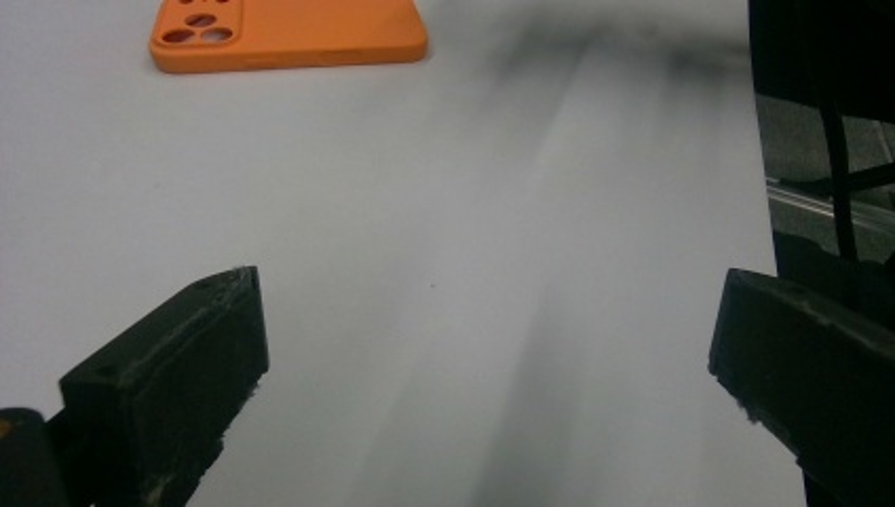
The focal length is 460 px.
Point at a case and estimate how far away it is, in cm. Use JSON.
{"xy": [290, 32], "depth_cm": 26.0}
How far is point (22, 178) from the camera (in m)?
0.189
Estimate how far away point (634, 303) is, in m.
0.179
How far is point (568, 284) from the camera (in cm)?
18.2
